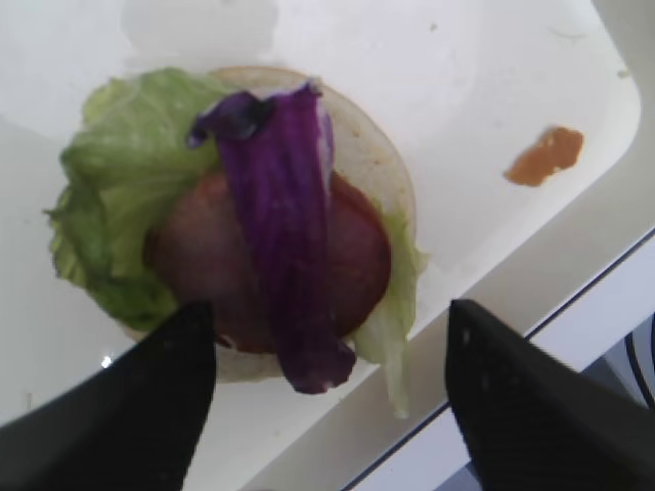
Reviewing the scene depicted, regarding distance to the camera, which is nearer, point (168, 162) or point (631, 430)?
point (631, 430)

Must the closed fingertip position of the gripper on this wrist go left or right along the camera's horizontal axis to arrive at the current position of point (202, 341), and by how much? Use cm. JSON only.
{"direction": "left", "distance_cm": 2.8}

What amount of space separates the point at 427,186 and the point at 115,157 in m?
0.09

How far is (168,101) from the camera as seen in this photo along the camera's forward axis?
104mm

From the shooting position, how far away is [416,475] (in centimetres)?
20.4

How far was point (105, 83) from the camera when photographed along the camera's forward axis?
0.13 m

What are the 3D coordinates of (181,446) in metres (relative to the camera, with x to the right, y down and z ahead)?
(-0.028, 0.043, 0.098)

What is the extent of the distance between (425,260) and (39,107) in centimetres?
11.9

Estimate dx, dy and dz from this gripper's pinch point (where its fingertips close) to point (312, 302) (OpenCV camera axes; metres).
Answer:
(-0.005, -0.008, 0.001)

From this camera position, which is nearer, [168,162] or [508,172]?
[168,162]

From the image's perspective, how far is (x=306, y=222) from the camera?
0.11m

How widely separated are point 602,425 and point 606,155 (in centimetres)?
12.6

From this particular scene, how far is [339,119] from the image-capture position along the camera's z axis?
133mm

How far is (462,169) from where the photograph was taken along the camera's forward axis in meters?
0.16

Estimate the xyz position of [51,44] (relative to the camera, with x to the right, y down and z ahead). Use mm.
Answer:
(-68, -44, 124)

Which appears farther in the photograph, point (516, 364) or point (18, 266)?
point (18, 266)

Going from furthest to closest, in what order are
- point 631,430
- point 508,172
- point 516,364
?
1. point 508,172
2. point 516,364
3. point 631,430

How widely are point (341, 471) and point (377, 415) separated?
2.2 cm

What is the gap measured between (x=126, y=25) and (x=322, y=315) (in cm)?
8.8

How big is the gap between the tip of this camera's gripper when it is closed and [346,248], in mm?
22

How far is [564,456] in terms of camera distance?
6.7 centimetres

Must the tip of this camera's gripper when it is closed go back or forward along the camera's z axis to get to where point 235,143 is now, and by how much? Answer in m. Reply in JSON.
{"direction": "back", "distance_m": 0.020}

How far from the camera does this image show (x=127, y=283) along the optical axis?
10.3 centimetres

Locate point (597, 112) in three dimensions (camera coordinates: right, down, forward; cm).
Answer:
(8.6, -3.5, 16.2)

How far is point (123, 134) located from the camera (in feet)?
0.33

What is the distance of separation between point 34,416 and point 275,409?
0.385ft

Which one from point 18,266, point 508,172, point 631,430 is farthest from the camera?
point 508,172
